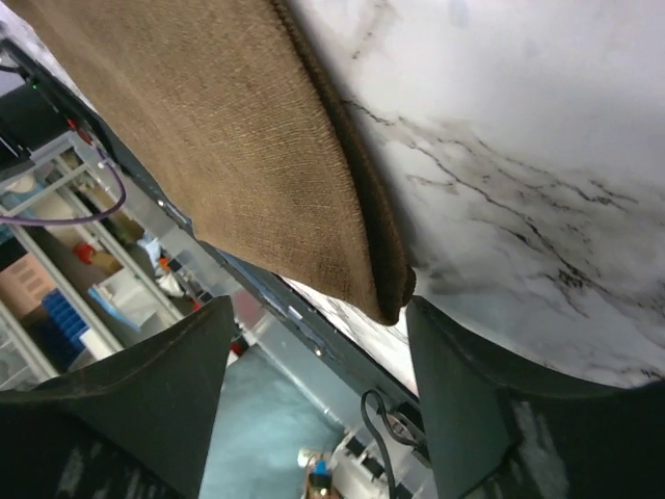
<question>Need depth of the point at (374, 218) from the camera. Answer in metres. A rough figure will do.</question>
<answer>about 0.12 m</answer>
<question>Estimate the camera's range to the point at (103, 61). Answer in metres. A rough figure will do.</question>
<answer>about 0.21 m</answer>
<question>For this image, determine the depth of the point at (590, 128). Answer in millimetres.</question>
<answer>about 65 mm</answer>
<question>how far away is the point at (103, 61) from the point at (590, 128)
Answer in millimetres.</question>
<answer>about 231 mm</answer>
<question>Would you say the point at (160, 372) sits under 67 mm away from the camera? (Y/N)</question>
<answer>N</answer>
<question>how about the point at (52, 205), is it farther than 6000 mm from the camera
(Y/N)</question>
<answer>N</answer>
